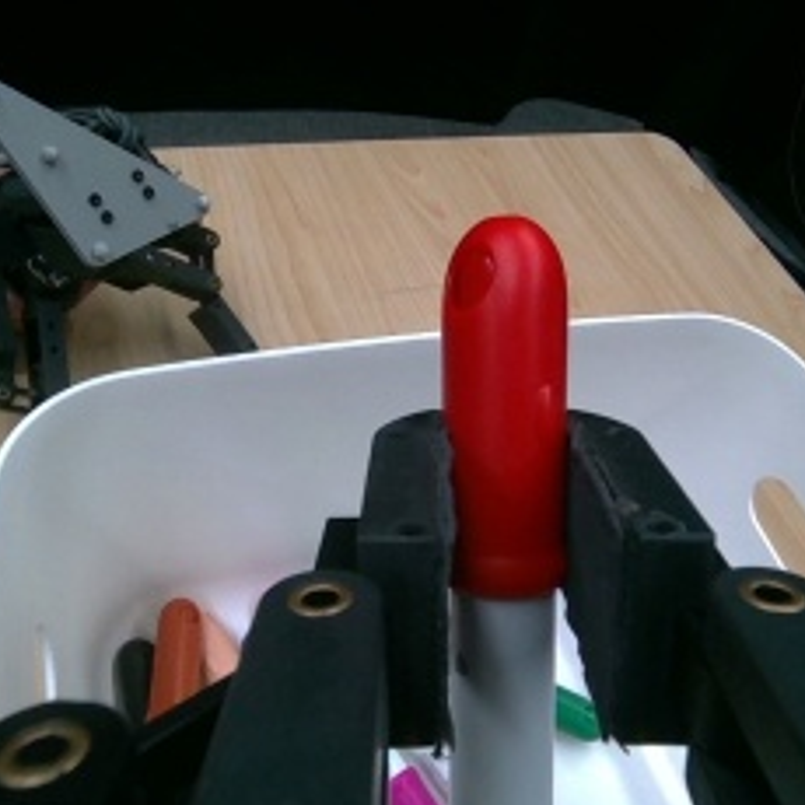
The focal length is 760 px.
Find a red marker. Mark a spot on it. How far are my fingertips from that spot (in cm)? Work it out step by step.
Where the fingertips would meet: at (499, 464), depth: about 11.2 cm
Red marker: at (505, 309), depth: about 9.2 cm
Ahead = object depth - fingertip depth = 9.2 - 11.2 = -2.0 cm
Right of the fingertips: about -0.1 cm
Down from the fingertips: about -2.0 cm
Distance = sqrt(ahead^2 + right^2 + down^2) = sqrt((-2.0)^2 + (-0.1)^2 + (-2.0)^2) = 2.8 cm
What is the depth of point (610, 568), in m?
0.078
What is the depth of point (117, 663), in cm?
28.3
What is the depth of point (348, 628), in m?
0.066
